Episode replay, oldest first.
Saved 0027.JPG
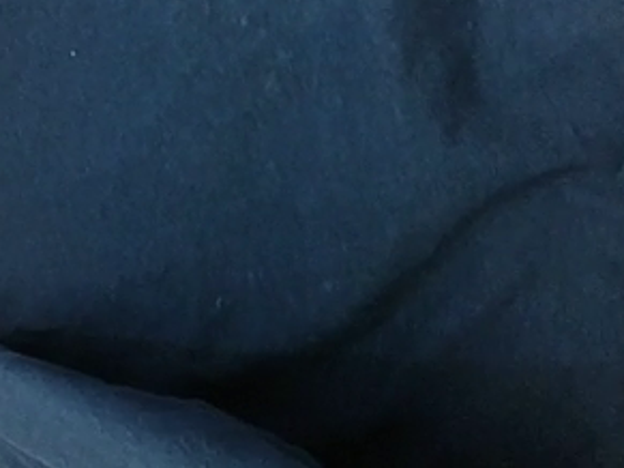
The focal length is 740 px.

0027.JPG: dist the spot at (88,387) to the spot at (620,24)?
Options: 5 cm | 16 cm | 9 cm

16 cm

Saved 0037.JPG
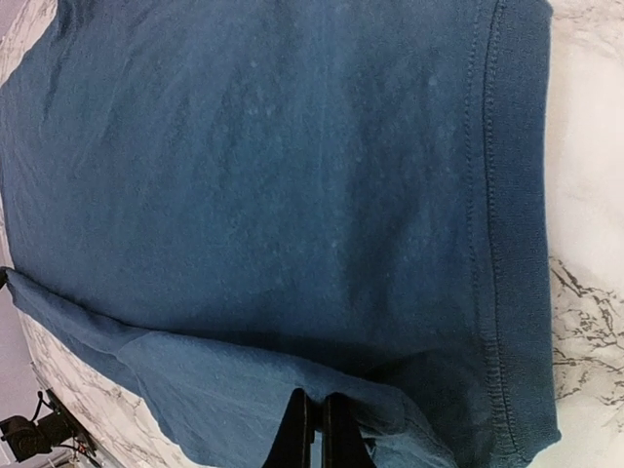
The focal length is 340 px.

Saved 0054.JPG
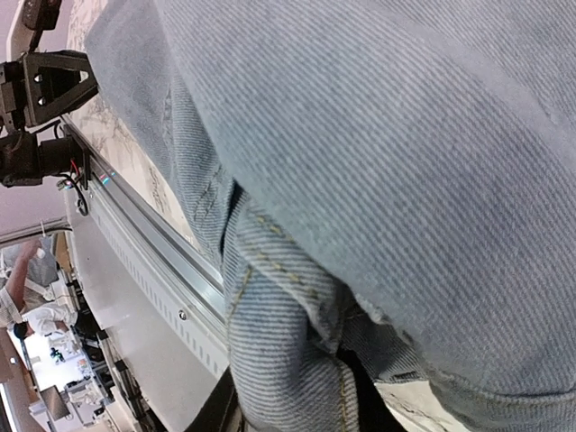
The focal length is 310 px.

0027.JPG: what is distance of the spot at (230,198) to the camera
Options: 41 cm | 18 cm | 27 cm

18 cm

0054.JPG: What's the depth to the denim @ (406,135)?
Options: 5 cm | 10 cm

5 cm

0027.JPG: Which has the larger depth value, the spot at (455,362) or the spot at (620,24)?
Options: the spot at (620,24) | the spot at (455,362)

the spot at (455,362)

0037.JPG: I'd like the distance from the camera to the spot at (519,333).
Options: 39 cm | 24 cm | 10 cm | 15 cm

10 cm

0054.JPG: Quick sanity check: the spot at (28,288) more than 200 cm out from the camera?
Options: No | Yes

No

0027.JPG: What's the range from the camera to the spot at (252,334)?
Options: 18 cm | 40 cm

18 cm

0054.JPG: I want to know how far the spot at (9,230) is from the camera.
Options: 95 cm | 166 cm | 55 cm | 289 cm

55 cm

